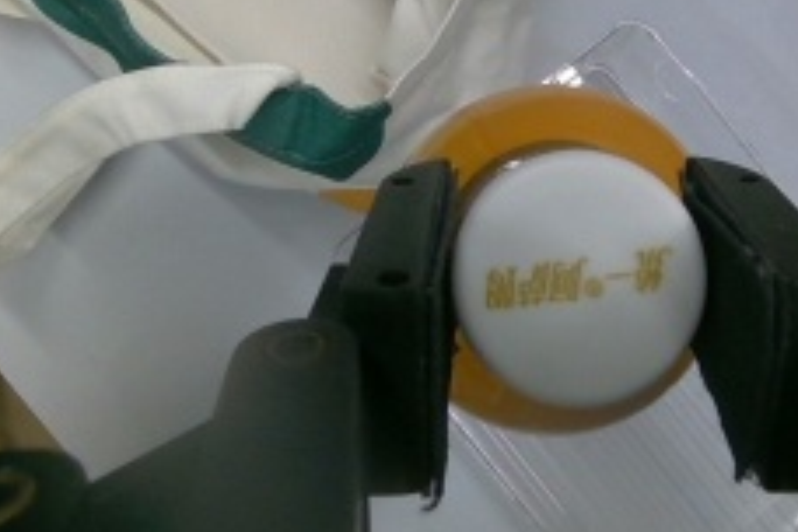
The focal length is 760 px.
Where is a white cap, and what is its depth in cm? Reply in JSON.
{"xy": [579, 267], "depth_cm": 8.7}
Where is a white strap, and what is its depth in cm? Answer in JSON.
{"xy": [162, 103], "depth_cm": 24.1}
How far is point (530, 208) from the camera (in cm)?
8.8
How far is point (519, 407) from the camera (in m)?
0.096
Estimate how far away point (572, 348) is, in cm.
8.7
